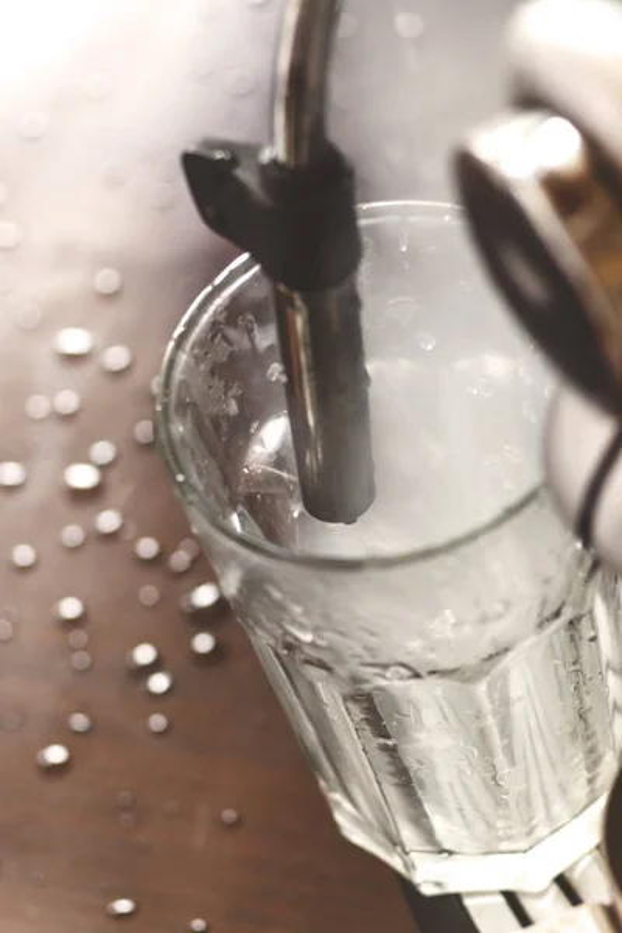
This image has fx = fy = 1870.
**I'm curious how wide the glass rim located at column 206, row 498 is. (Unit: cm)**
7.4 cm

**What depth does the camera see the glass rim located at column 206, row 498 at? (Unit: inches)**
13.6 in

